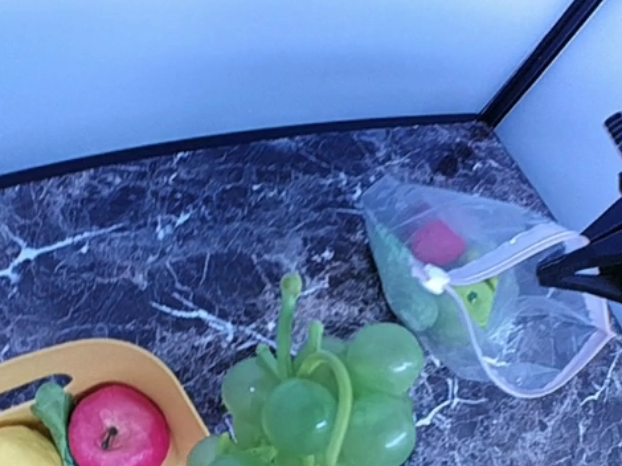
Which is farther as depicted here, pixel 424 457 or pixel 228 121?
pixel 228 121

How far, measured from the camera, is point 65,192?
1.372 ft

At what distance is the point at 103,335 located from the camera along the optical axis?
1.176 ft

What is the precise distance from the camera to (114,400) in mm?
276

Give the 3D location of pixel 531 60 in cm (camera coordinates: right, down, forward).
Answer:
(39.3, -31.6, 71.4)

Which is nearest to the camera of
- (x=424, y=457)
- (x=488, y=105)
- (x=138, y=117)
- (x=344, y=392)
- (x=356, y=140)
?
(x=344, y=392)

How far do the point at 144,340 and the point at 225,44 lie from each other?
30.3 cm

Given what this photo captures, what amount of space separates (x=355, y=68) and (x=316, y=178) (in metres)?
0.158

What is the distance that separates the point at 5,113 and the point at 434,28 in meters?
0.524

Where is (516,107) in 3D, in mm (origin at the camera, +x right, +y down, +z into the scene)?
(394, -245, 793)

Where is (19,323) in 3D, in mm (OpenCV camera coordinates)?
(-255, 75, 335)

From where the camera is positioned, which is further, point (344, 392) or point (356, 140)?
point (356, 140)

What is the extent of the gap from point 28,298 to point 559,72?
85.1 cm

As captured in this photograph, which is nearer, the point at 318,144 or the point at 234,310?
the point at 234,310

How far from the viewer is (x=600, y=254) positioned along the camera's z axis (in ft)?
0.786

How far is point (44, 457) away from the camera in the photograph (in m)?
0.240

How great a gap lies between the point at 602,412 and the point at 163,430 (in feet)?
1.855

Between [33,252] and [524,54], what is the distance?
79.4 centimetres

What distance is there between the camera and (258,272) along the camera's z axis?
448mm

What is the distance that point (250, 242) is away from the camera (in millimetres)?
464

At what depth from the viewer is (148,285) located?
39.9cm

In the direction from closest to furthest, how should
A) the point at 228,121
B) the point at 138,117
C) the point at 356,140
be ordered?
the point at 138,117 < the point at 228,121 < the point at 356,140

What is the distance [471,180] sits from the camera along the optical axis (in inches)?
26.03
